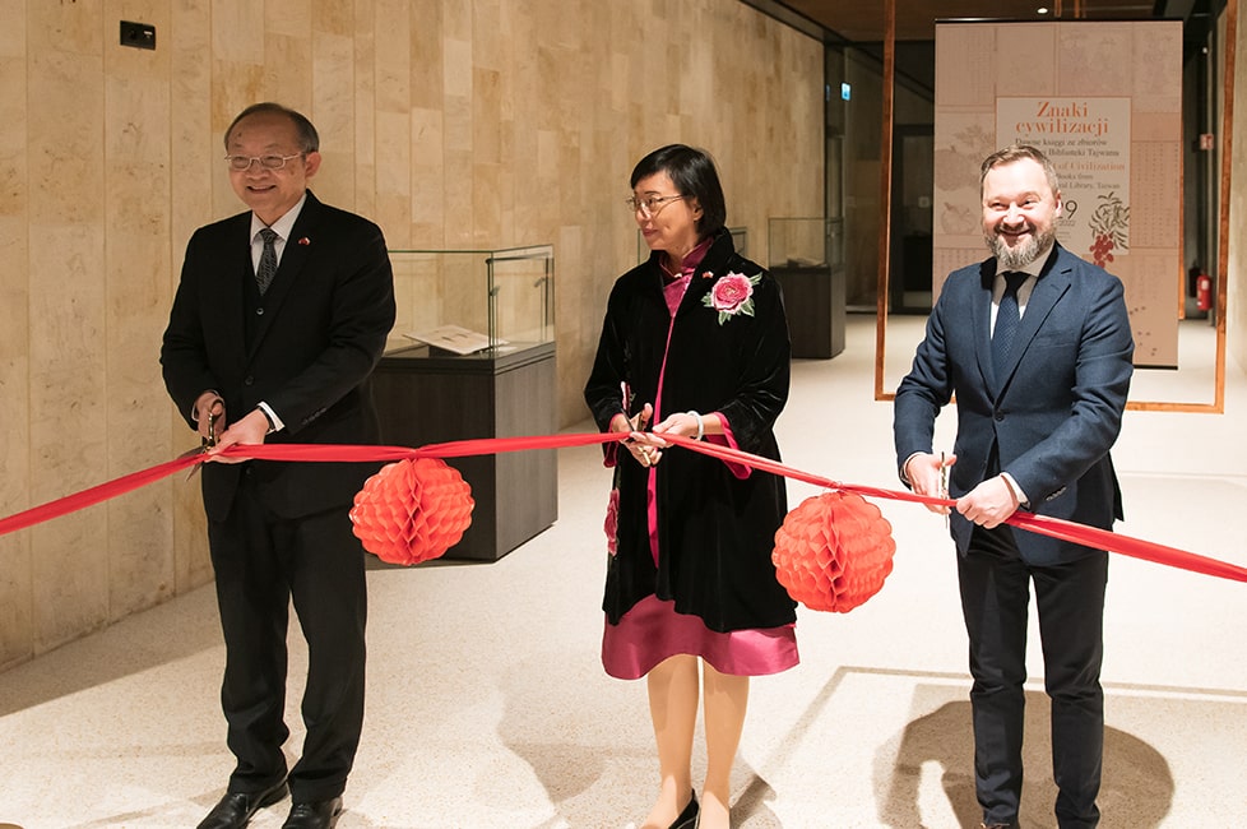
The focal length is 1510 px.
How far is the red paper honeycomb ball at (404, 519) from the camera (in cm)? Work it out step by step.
Endpoints: (349, 511), (473, 511)
True size: about 27.7 cm
Apparent size = 473 - 349 = 124 px
Depth = focal length * true size / apparent size = 1510 * 27.7 / 124 = 337.3 cm
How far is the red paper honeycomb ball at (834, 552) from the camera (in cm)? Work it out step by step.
Endpoints: (772, 551), (896, 551)
True size: about 26.0 cm
Apparent size = 896 - 772 = 124 px
Depth = focal length * true size / apparent size = 1510 * 26.0 / 124 = 316.6 cm
